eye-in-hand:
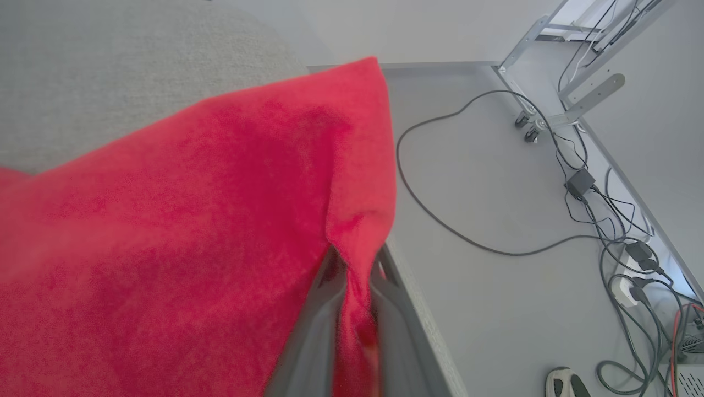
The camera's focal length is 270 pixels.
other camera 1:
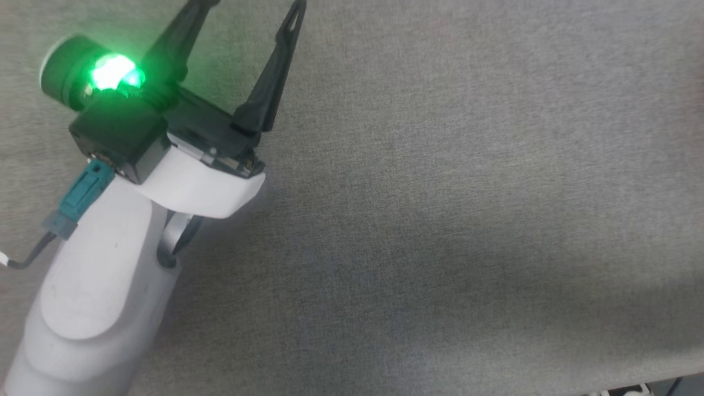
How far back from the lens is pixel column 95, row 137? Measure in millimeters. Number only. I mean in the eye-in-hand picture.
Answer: 175
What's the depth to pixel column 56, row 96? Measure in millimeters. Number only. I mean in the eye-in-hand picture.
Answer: 179
